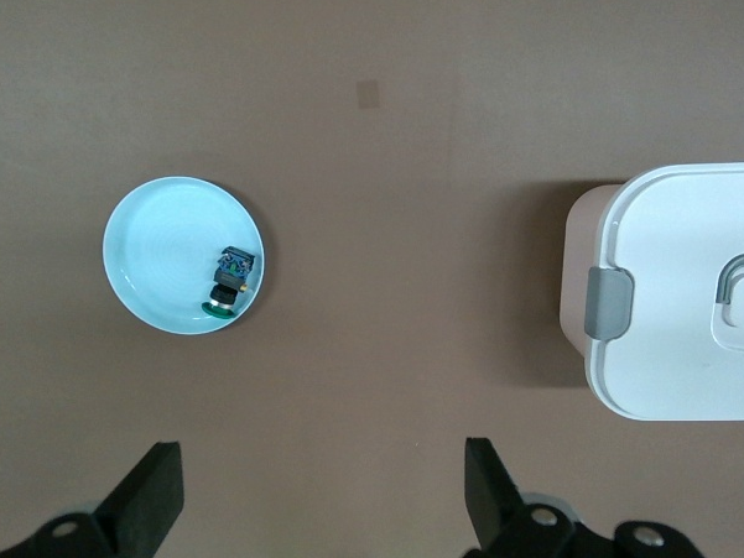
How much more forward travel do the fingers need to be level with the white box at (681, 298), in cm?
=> 25.3cm
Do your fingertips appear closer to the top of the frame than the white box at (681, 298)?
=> nope
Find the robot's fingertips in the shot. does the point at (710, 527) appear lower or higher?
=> lower
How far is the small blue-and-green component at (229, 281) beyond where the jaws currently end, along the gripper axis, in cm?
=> 37.9cm
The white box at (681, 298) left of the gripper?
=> nope
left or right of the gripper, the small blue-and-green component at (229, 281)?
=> left
